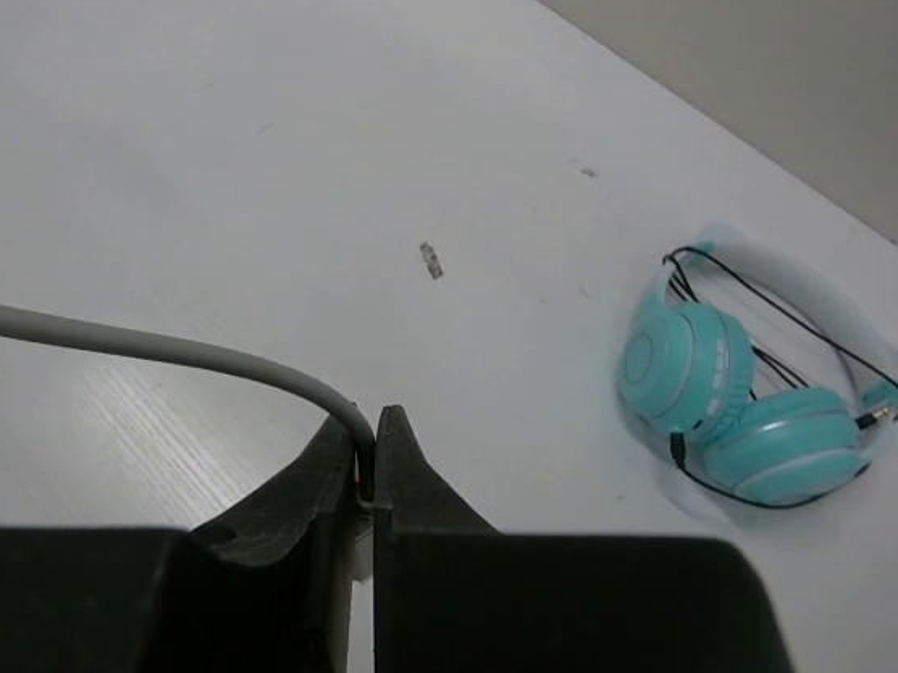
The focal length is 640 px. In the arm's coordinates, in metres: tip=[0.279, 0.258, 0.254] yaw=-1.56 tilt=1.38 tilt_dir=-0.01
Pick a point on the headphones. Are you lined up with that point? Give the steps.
Headphones: pixel (777, 451)
Going straight down, the gripper lands at: (341, 577)
Offset right in the picture ≈ 0.238 m
Offset up in the picture ≈ 0.060 m
Picture right, in the arm's axes = (cos(yaw), sin(yaw)) = (cos(-1.56), sin(-1.56)) = (0.011, -1.000)
Picture up, in the arm's axes = (-sin(yaw), cos(yaw)) = (1.000, 0.011)
Move = offset right * picture right + offset up * picture up = 0.238 * (0.011, -1.000) + 0.060 * (1.000, 0.011) = (0.063, -0.237) m
Goal = tip + move = (0.279, 0.258) + (0.063, -0.237) = (0.342, 0.021) m
Distance to move = sqrt(0.063^2 + (-0.237)^2) = 0.245 m
Lined up (within 0.02 m)? 0.245 >= 0.02, so no
